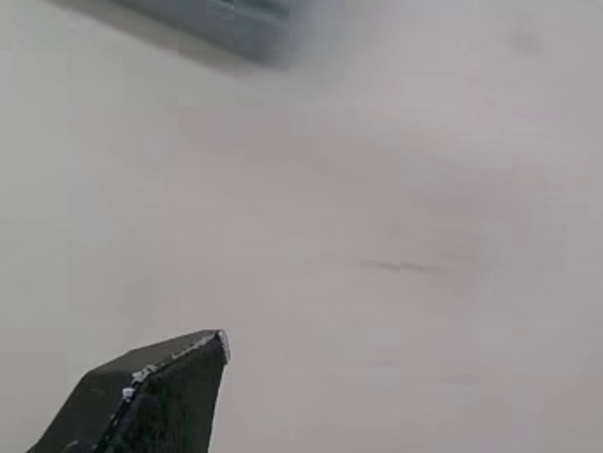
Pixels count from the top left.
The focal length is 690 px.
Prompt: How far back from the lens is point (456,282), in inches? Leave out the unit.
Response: 6.1

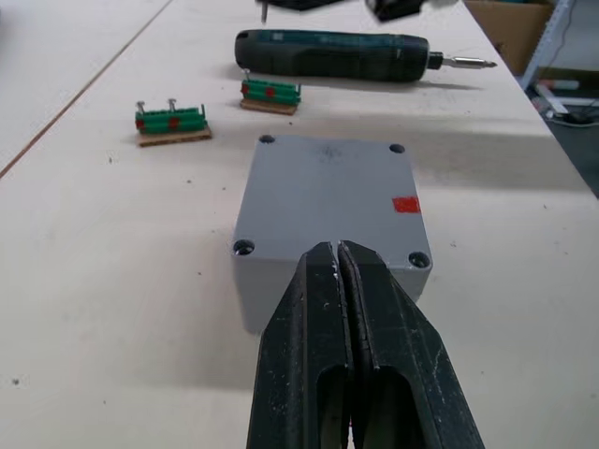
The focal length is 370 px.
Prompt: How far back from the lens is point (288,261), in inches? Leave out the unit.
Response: 5.0

